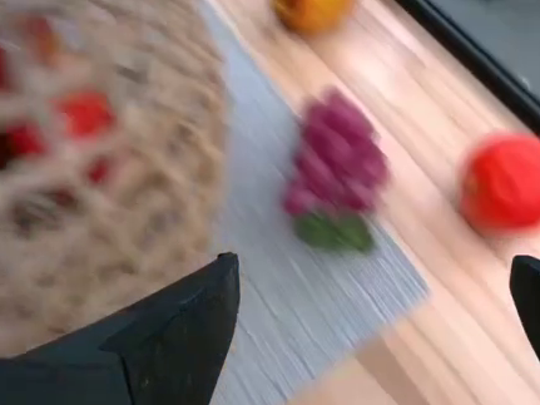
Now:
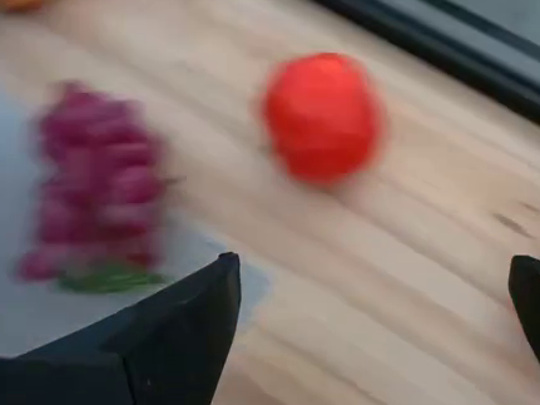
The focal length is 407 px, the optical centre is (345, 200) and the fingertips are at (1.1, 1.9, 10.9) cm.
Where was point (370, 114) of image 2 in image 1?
out of view
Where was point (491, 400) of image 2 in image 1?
out of view
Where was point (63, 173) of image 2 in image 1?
[324, 147]
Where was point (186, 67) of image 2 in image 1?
[400, 113]
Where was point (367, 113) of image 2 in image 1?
out of view
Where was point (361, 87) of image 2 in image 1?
out of view
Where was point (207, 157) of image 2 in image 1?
[410, 190]
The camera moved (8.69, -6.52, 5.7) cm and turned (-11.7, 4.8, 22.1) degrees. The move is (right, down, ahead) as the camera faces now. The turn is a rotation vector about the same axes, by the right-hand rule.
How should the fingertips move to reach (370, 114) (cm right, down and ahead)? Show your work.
Match in image 1: out of view, so can't triangulate
Estimated depth ~ 22.2 cm
Right of the camera = (x - centre x) * depth / focal length = (370 - 345) * 22.2 / 407 = 1.4 cm
Down from the camera = (y - centre y) * depth / focal length = (114 - 200) * 22.2 / 407 = -4.7 cm
Offset = (right, down, depth) - fingertips = (1.4, -4.7, 22.2) - (1.1, 1.9, 10.9) = (0.3, -6.6, 11.3) cm
Would the fingertips close on that exact spot? no
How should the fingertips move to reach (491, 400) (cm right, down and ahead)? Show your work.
Match in image 1: out of view, so can't triangulate
Estimated depth ~ 22.9 cm
Right of the camera ~ 8.3 cm
Down from the camera ~ 11.4 cm
Offset = (right, down, depth) - fingertips = (8.3, 11.4, 22.9) - (1.1, 1.9, 10.9) = (7.2, 9.5, 12.0) cm
Would the fingertips close on that exact spot? no
